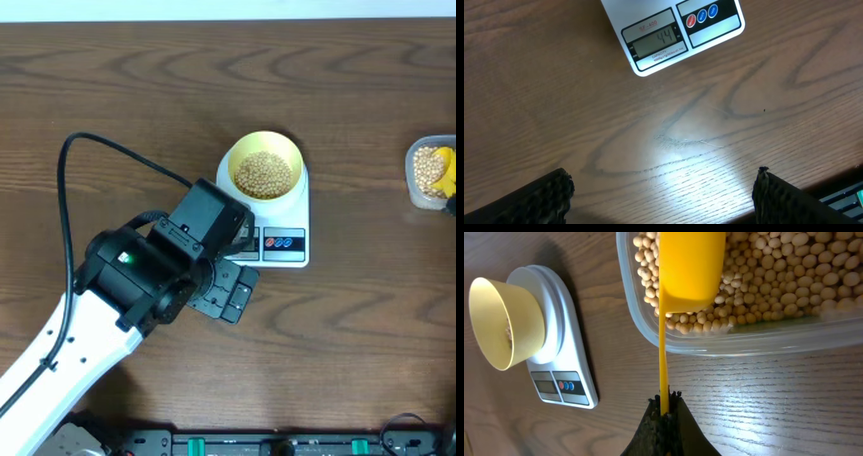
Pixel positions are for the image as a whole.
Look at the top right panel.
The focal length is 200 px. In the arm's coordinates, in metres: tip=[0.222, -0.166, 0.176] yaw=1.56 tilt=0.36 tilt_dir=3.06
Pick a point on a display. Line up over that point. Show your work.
Display: pixel (656, 42)
Where the gripper would land: (660, 123)
Error right in the image ≈ -0.006 m
Error up in the image ≈ 0.105 m
Image right, in the arm's axes = (cos(yaw), sin(yaw)) = (cos(1.56), sin(1.56)) = (0.011, 1.000)
Image up, in the arm's axes = (-sin(yaw), cos(yaw)) = (-1.000, 0.011)
Move = error right × image right + error up × image up = -0.006 × (0.011, 1.000) + 0.105 × (-1.000, 0.011) = (-0.105, -0.005) m
New position = tip + move = (0.222, -0.166) + (-0.105, -0.005) = (0.117, -0.171) m
Length of the move = √((-0.105)² + (-0.005)²) = 0.105 m
Lined up before the move (within 0.02 m)? 0.105 ≥ 0.02, so no
